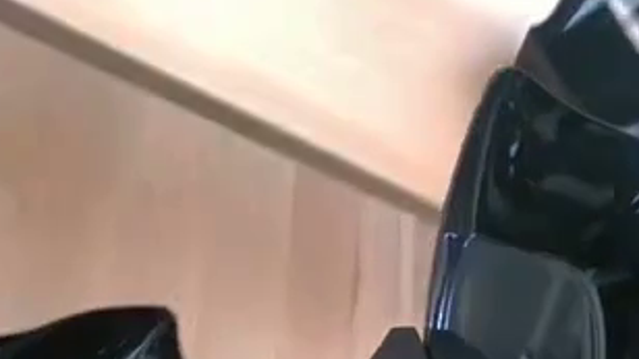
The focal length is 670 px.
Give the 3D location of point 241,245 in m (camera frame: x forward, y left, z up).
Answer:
(0.364, 0.041, -0.036)

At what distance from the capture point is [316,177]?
0.416 metres

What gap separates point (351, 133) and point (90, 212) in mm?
151

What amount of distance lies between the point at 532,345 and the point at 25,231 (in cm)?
24.4

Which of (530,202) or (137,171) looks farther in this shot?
(137,171)

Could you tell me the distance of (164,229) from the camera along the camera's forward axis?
34.0 centimetres

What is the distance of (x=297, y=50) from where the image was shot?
0.231m

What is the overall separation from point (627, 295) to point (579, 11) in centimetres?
18.7

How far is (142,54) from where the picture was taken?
0.635ft

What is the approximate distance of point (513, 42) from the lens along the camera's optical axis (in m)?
0.323

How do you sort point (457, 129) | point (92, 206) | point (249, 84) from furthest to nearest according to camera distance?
point (92, 206), point (457, 129), point (249, 84)

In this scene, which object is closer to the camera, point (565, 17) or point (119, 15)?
point (119, 15)

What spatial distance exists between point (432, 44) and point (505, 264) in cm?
17.2

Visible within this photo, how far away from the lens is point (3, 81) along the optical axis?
320 mm

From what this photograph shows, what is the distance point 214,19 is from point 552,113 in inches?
4.60

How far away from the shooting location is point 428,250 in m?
0.455

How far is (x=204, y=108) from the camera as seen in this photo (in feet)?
0.686

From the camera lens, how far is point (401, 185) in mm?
239

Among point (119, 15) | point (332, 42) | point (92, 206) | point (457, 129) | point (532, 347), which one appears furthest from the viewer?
point (92, 206)

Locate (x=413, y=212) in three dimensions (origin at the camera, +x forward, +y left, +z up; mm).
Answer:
(251, -35, -13)

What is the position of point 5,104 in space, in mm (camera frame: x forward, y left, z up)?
(316, 142, 33)

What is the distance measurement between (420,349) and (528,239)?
0.154ft

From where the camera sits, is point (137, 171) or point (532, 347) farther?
point (137, 171)
